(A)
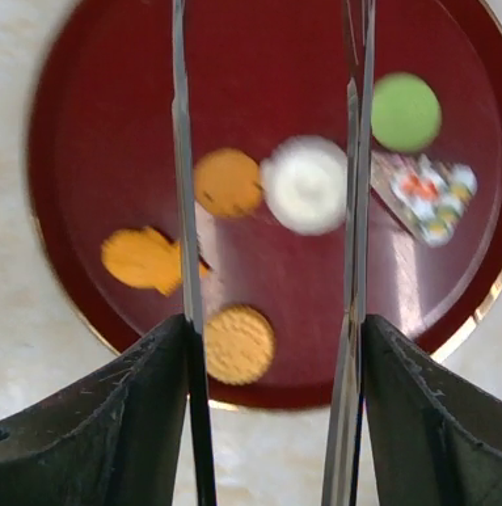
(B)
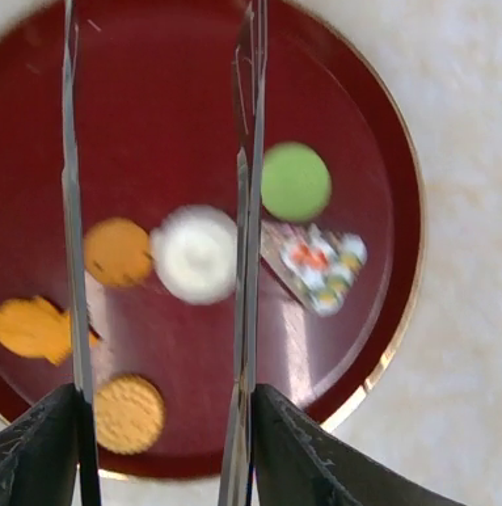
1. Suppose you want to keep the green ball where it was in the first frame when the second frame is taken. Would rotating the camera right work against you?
yes
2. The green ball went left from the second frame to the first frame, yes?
no
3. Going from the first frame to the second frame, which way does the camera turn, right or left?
right
